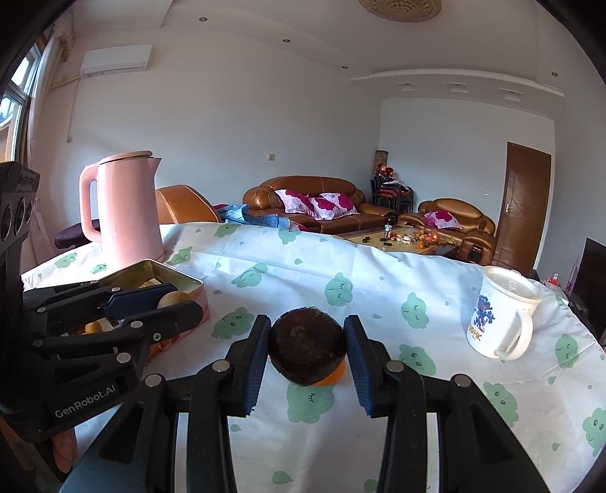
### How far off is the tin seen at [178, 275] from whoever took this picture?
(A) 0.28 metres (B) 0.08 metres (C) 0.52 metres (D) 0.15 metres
A

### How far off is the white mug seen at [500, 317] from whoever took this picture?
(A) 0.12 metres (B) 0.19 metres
B

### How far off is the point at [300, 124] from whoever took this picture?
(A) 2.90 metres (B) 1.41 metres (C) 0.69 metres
A

